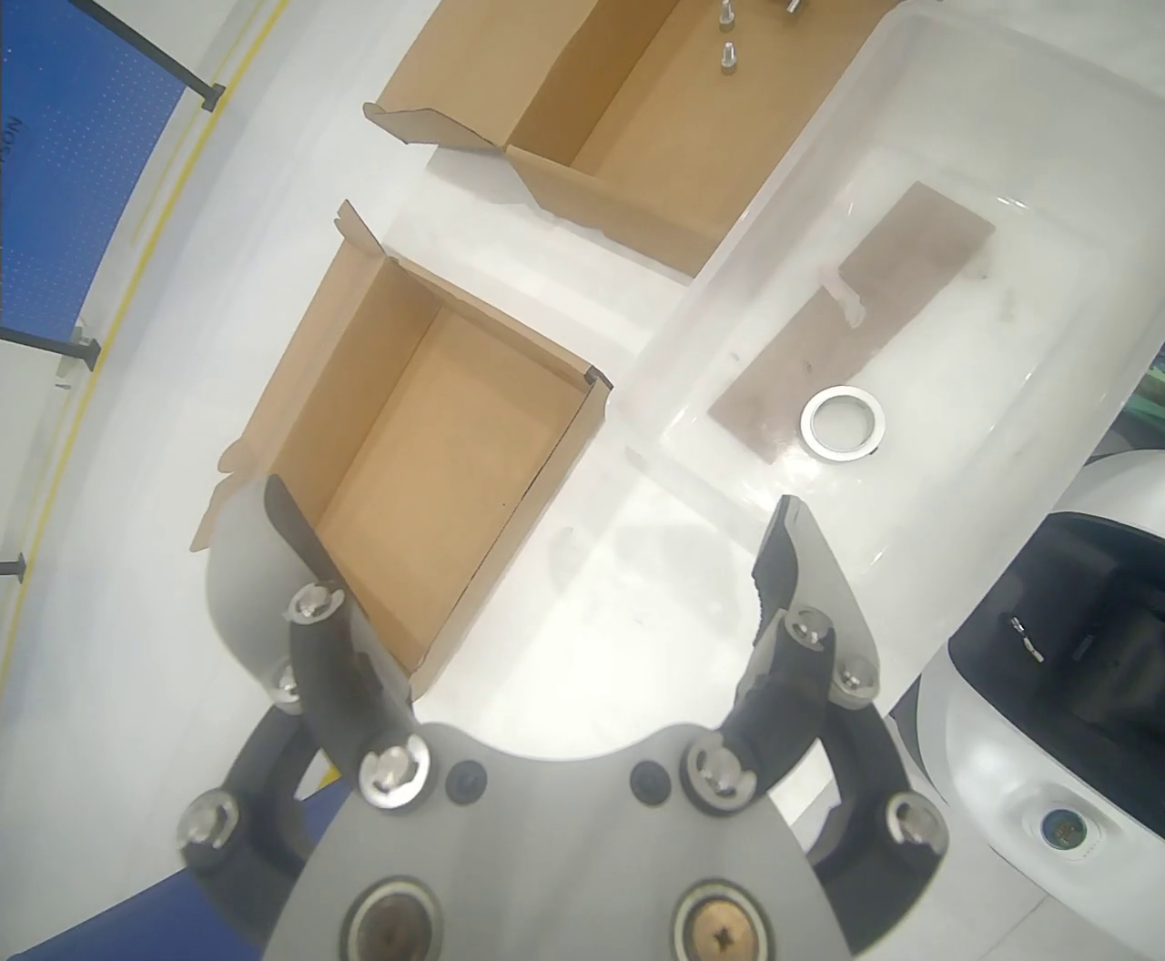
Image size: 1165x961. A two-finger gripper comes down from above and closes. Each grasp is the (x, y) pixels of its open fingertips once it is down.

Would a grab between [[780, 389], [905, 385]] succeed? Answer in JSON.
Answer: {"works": false, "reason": "slips"}

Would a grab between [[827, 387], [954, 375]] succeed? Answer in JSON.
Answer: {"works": false, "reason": "finger_hits_object"}

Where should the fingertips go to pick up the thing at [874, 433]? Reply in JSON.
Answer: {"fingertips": [[798, 390], [884, 467]]}

